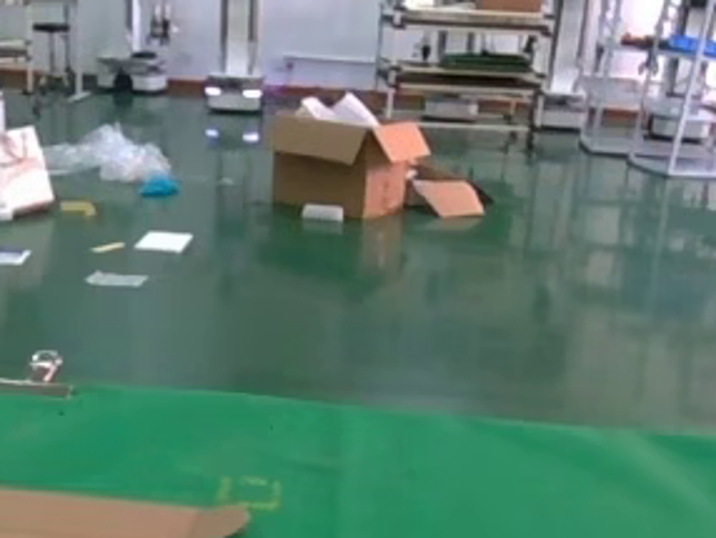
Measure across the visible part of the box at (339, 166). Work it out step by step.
Physical span ≈ 57.9 cm
Edges: (273, 161), (410, 173)
Span in the image = √((410 − 273)² + (173 − 161)²) = 138 px
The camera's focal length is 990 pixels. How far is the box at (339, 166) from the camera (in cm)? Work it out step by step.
Distance from the camera = focal length × physical span / span in the image = 990 × 57.9 / 138 = 415.4 cm
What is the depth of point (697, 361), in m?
2.825
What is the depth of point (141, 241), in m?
3.597
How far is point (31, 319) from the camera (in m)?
2.896
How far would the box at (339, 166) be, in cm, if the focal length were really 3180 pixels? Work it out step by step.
Distance from the camera = focal length × physical span / span in the image = 3180 × 57.9 / 138 = 1334.2 cm
